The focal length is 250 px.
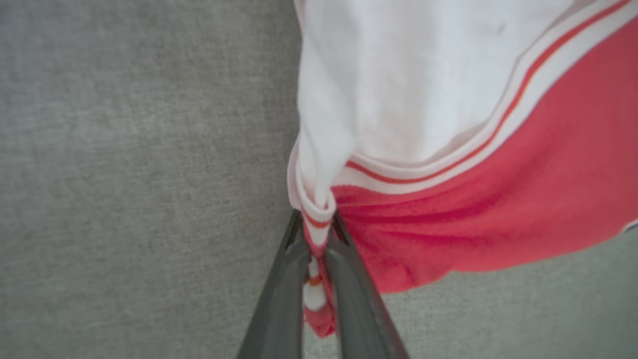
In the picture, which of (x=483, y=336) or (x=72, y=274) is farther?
(x=483, y=336)

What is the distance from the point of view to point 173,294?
0.270ft

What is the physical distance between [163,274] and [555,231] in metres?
0.15

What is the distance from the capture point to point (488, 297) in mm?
105

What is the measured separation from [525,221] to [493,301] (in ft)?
0.14

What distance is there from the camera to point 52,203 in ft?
0.24

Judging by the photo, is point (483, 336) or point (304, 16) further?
point (483, 336)

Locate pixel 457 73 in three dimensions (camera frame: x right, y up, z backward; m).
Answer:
(0.046, 0.032, -0.079)

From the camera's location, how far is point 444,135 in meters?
0.08

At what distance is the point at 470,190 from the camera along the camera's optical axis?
0.286 feet

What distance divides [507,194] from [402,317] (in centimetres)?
6.5

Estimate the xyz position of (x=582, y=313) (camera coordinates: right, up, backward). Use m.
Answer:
(0.142, -0.077, -0.121)

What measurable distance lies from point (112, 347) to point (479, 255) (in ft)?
0.46

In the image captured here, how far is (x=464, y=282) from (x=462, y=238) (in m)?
0.03

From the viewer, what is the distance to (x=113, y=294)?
79 mm

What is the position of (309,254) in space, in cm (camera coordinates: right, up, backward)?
(-0.3, -2.5, -7.2)

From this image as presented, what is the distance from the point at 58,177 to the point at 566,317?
0.23 m

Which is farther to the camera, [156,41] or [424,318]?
[424,318]

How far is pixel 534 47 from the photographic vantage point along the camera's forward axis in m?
0.08

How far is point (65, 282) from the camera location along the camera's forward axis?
0.08 meters

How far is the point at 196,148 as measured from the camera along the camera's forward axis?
0.253 feet
